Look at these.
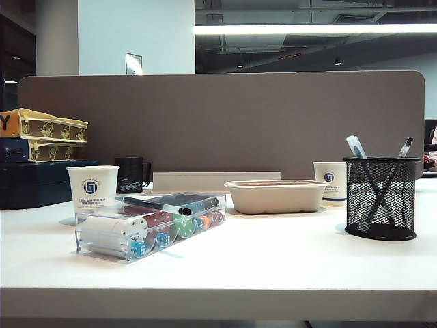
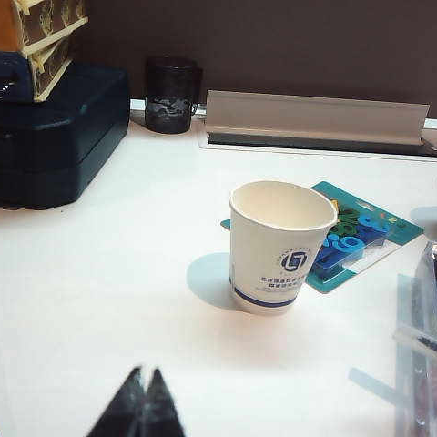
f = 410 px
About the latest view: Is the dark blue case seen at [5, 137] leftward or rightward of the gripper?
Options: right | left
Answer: left
